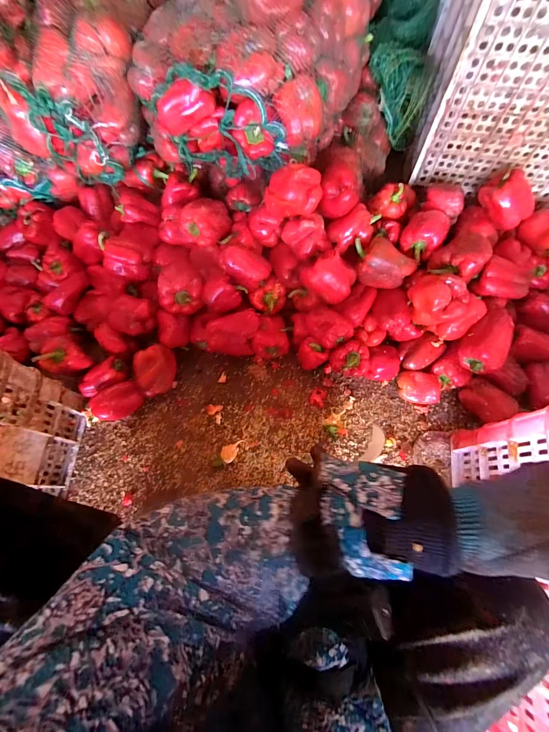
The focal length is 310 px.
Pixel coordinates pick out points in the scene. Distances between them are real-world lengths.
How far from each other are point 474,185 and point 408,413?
591mm

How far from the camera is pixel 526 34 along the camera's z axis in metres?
0.546

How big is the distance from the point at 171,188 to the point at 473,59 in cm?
65.7

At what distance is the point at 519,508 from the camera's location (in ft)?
0.634

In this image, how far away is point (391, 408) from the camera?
0.759 meters

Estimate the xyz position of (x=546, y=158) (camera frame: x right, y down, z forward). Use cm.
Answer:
(59.5, -45.2, 70.7)

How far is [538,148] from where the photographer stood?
2.262ft

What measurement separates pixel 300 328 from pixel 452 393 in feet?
1.321

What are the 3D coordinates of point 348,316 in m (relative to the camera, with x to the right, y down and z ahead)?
(0.169, -0.113, 0.726)

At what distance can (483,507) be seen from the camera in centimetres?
20.2

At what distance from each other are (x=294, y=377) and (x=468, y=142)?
0.648 m

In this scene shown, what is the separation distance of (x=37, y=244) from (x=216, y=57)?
0.653 meters

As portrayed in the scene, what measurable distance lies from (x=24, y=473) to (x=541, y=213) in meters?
1.225

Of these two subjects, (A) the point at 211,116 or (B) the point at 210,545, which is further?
(A) the point at 211,116

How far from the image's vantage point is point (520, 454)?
1.663ft

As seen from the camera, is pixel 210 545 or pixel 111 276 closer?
pixel 210 545

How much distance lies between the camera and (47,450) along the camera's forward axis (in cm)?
64.0

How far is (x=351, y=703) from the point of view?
287 millimetres

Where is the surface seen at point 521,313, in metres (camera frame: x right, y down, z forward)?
(0.605, -0.126, 0.782)

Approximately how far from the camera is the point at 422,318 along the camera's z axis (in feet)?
2.233
